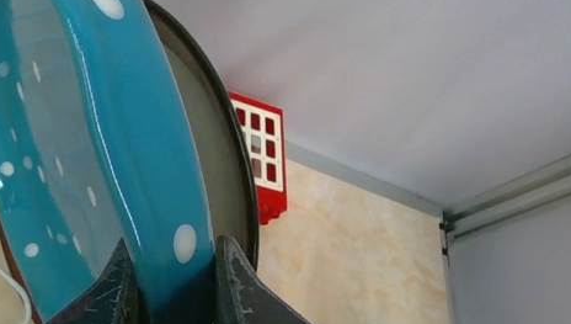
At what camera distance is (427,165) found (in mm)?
572

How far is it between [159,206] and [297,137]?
16.88 inches

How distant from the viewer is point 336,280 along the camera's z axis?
47.3 centimetres

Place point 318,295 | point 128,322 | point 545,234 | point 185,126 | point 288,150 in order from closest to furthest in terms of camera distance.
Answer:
point 128,322 < point 185,126 < point 318,295 < point 288,150 < point 545,234

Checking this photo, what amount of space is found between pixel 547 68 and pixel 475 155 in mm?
123

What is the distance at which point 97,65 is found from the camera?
0.091 meters

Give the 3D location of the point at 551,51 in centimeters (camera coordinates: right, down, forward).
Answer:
(19.8, -8.3, 43.9)

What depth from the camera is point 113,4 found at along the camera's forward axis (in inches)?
3.85

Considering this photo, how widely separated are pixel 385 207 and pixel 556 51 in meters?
0.201

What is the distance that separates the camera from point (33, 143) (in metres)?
0.225

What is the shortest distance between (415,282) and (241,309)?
46.5cm

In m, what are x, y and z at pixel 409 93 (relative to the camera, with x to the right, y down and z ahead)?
(0.103, -0.059, 0.479)

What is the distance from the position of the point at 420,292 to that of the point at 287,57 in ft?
0.851

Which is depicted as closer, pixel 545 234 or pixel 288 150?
pixel 288 150

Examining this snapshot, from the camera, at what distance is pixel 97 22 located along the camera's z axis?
93mm

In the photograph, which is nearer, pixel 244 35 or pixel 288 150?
pixel 244 35

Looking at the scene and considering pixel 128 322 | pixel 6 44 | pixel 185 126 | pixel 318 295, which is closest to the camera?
pixel 128 322

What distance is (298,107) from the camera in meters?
0.495

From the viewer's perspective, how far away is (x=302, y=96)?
48.1 cm

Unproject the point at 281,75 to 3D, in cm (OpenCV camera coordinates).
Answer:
(-0.5, -7.3, 45.8)

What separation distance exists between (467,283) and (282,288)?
0.247 meters

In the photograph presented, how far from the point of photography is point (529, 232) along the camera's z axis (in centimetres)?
57.0

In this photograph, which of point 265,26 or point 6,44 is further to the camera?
point 265,26
